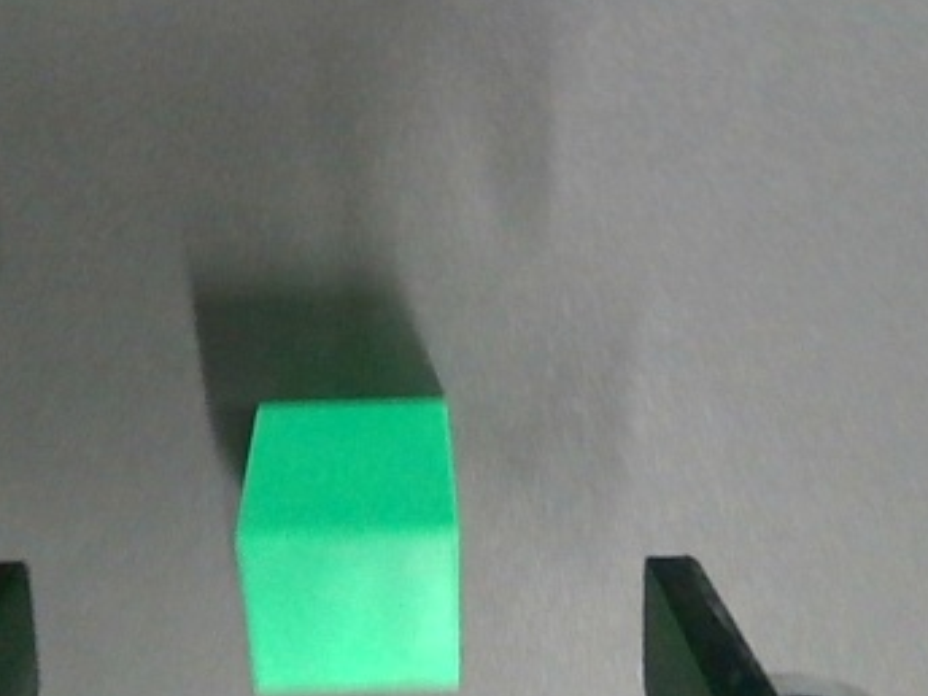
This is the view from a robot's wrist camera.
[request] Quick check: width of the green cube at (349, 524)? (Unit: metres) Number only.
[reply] 0.034
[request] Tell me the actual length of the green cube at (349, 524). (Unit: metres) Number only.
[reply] 0.049
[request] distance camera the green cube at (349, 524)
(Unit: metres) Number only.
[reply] 0.165
